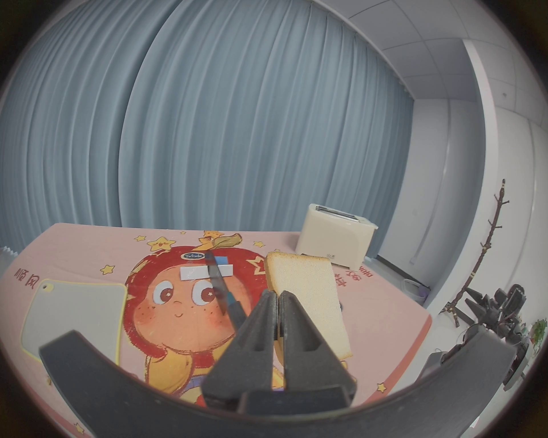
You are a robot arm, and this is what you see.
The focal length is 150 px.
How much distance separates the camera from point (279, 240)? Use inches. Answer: 22.3 inches
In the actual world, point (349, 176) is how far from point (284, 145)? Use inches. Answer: 31.0 inches
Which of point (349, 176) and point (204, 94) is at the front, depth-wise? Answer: point (204, 94)
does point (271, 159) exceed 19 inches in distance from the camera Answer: yes
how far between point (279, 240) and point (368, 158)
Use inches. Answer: 59.8 inches
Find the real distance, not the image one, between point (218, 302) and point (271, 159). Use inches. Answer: 38.1 inches
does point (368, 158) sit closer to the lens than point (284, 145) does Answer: no
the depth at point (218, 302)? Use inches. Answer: 9.8 inches
